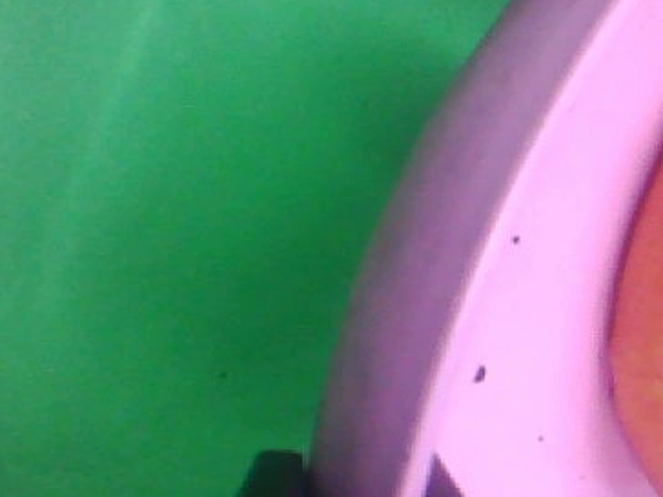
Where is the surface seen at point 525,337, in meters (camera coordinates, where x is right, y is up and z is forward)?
(0.031, -0.014, 0.146)

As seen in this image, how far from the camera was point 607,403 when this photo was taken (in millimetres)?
165

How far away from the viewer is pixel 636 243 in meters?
0.16

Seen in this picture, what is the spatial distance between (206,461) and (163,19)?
119 millimetres

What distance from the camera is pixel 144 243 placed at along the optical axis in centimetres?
23.0

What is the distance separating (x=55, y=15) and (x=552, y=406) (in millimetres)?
138

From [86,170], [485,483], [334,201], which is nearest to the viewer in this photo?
[485,483]

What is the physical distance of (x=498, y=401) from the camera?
0.14 m

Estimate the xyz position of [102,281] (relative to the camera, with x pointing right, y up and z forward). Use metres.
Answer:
(-0.056, -0.008, 0.224)

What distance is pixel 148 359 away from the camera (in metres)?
0.24

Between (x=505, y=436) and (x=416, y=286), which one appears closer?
(x=416, y=286)

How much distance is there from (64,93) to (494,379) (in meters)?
0.12

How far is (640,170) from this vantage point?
6.29 inches

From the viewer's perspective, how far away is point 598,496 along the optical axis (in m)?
0.16

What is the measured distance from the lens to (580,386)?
0.16 m

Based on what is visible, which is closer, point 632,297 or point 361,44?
point 632,297

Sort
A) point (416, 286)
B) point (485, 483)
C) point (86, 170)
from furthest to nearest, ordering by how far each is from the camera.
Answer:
point (86, 170), point (485, 483), point (416, 286)

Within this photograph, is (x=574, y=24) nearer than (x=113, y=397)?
Yes

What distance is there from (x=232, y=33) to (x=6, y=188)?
0.07 m

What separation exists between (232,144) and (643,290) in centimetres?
12.0

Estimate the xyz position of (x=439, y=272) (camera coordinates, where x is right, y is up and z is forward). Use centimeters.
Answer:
(1.1, -0.2, 9.3)

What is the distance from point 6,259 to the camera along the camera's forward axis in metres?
0.21
